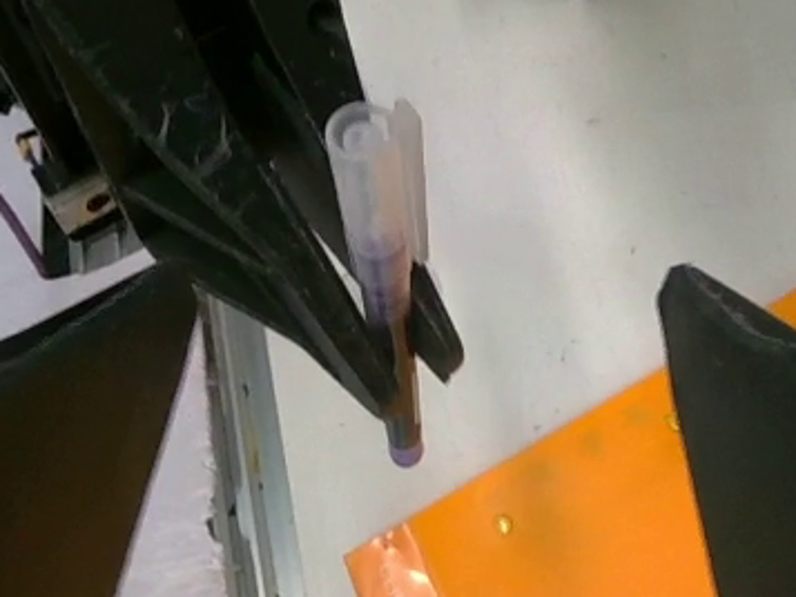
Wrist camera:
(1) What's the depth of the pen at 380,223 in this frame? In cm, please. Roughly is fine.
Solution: 16
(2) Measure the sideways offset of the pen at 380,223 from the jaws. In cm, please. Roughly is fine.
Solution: left 1
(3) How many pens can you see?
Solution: You can see one pen.
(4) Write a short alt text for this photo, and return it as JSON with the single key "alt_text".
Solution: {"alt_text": "Black gripper fingers holding a capped pen above a white surface, with an orange sheet nearby"}
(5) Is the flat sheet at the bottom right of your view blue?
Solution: No, the flat sheet at the bottom right is orange.
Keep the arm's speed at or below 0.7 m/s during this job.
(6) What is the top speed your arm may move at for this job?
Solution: 0.7 m/s
